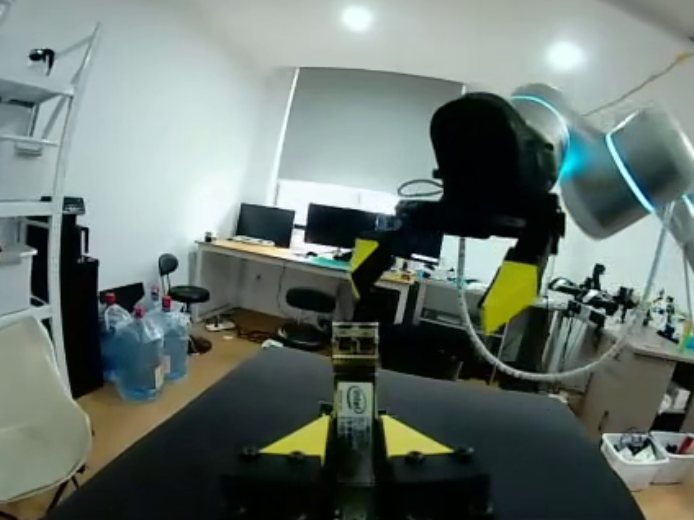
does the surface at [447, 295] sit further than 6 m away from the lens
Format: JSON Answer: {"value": false}
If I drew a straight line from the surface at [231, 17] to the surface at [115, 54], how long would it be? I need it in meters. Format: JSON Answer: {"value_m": 1.056}
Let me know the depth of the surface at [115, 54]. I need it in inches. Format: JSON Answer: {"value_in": 58.6}
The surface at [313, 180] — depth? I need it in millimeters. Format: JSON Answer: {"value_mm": 3239}
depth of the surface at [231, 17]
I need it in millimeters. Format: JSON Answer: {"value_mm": 2144}
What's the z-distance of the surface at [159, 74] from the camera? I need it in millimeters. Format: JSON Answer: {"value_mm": 1915}
